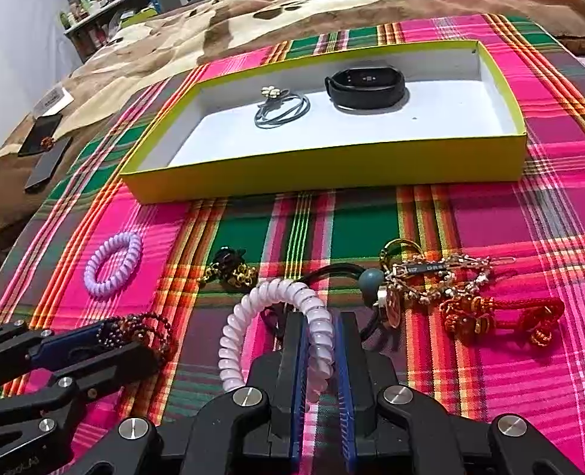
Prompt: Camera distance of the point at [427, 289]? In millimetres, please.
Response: It's roughly 163 millimetres from the lens.

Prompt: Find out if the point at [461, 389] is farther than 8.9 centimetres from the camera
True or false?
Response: true

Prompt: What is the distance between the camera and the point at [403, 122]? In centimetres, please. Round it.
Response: 25 centimetres from the camera.

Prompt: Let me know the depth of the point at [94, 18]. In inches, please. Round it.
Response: Close to 77 inches.

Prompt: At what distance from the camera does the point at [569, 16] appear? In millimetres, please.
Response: Around 455 millimetres.

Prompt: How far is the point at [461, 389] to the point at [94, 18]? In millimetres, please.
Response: It comes to 2834 millimetres.

